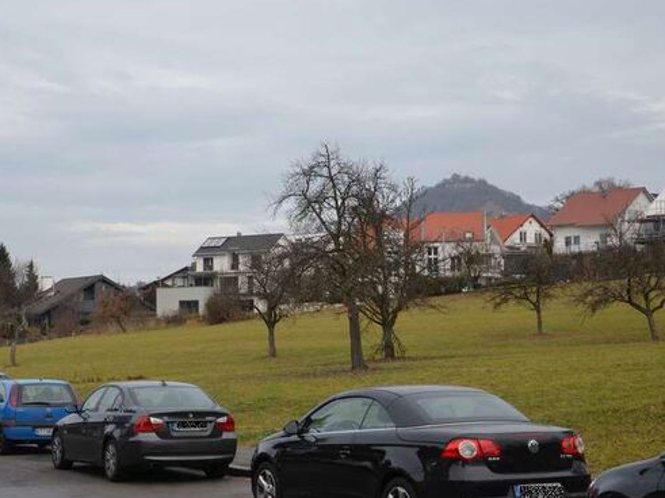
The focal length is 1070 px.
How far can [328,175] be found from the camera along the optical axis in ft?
123

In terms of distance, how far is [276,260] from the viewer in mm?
39829

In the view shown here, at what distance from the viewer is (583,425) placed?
58.0 feet

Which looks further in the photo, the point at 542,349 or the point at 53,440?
the point at 542,349

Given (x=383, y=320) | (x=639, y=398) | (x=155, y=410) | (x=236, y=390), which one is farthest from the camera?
(x=383, y=320)

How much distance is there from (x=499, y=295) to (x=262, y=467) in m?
49.4

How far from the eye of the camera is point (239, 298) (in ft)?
232

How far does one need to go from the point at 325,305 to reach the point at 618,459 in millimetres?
26843

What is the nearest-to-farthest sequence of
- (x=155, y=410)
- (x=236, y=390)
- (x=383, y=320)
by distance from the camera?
(x=155, y=410) < (x=236, y=390) < (x=383, y=320)

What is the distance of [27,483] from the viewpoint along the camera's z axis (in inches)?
619

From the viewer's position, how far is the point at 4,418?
20.8 metres

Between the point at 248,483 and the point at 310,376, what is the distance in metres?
21.7

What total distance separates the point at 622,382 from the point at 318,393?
827cm

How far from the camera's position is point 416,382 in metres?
29.4

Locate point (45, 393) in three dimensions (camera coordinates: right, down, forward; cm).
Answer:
(-569, 286, 2120)

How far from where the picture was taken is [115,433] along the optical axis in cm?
1571

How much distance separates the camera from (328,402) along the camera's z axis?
37.9ft

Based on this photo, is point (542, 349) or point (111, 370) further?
point (111, 370)

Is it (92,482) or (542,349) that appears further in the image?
(542,349)

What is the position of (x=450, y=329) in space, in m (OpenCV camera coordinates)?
(7.00, 4.79, 63.30)

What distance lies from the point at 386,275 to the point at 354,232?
241 cm

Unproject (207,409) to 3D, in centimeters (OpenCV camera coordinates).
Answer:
(-182, 235, 1561)

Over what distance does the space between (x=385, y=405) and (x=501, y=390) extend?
1462cm
